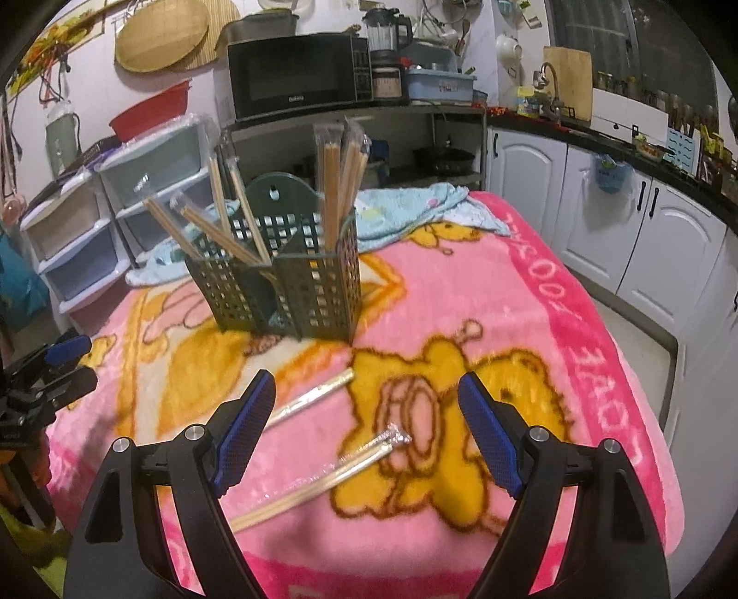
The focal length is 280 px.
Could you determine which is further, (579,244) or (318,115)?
(579,244)

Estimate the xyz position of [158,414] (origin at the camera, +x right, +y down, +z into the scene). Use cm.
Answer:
(-22.6, 12.1, 22.9)

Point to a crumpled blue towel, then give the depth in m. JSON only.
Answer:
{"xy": [415, 202], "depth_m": 0.521}

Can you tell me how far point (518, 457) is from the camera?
6.4 centimetres

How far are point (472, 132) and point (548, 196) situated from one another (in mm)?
509

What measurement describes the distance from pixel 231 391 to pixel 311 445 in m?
0.105

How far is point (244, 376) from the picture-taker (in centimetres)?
26.8

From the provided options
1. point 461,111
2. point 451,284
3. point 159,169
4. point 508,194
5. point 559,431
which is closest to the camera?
point 559,431

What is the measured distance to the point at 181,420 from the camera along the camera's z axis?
0.740 ft

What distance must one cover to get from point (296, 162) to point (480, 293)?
1060 millimetres

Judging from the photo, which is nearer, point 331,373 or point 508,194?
point 331,373

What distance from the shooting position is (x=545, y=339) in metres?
0.266

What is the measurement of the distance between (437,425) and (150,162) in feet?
2.857

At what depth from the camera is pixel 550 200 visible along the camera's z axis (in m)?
1.052

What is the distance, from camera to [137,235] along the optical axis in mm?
641

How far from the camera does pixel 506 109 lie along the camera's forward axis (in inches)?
40.72

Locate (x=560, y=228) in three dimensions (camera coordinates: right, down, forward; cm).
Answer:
(91.3, -35.1, 107.2)

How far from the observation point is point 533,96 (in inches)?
42.90

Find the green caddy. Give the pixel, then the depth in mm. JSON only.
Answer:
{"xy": [281, 286], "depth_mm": 256}
